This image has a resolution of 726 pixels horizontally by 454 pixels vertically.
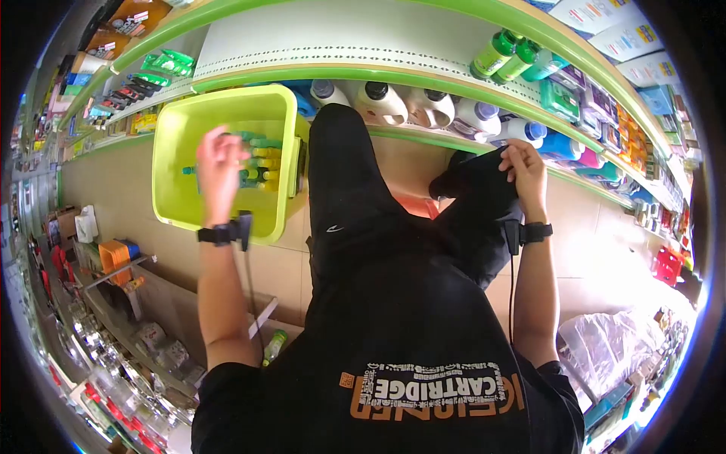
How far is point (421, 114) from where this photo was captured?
64.2cm

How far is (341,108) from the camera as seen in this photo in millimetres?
463

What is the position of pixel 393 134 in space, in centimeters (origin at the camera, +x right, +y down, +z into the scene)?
(14.7, -33.1, 83.2)

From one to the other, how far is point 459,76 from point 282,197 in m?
0.46

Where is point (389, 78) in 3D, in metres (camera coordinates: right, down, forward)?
(0.073, -0.299, 0.415)

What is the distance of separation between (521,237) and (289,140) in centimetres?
50.9

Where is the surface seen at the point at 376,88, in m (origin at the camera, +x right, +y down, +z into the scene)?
(0.055, -0.341, 0.522)

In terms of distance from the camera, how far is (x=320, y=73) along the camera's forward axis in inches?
16.62

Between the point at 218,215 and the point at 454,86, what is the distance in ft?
1.70

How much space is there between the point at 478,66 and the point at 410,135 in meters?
0.47

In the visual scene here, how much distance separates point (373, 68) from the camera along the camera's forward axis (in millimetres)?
400

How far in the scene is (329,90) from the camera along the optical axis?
580 mm

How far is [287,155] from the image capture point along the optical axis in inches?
18.21

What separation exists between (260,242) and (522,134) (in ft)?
2.66

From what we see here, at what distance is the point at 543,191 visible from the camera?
1.059ft

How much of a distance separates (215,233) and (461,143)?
81.2cm

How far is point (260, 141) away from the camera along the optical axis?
58.4 cm

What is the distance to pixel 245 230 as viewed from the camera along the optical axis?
375 mm
